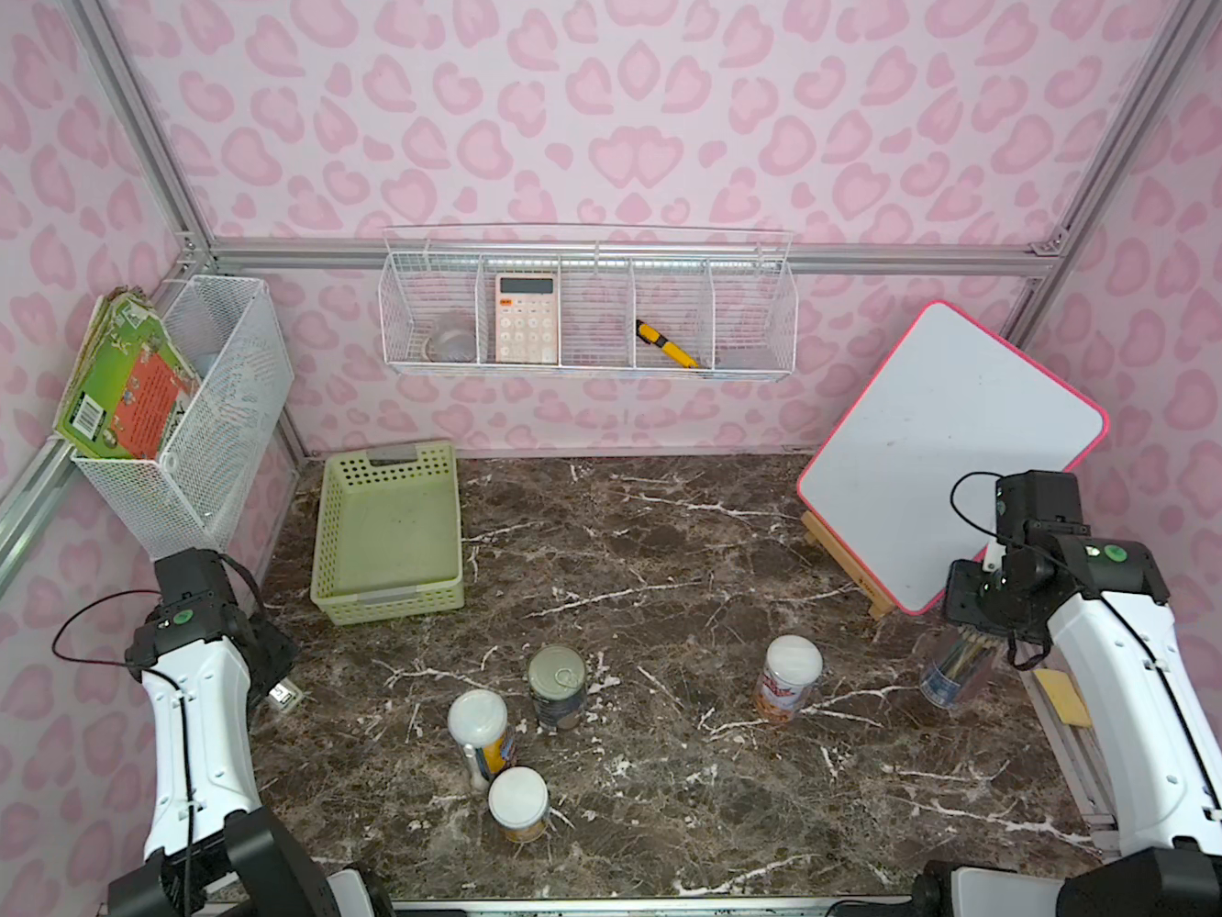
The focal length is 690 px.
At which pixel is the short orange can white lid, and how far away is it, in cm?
(518, 795), 78.7 cm
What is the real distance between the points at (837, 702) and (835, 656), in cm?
7.2
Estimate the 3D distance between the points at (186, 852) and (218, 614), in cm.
20.2
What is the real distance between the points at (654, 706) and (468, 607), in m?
0.313
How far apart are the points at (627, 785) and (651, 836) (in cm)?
6.6
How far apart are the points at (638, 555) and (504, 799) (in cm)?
43.7
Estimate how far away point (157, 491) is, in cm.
72.6
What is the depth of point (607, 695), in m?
0.942
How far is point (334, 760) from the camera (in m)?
0.890
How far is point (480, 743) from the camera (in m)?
0.757
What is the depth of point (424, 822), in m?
0.837
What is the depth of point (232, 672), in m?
0.540
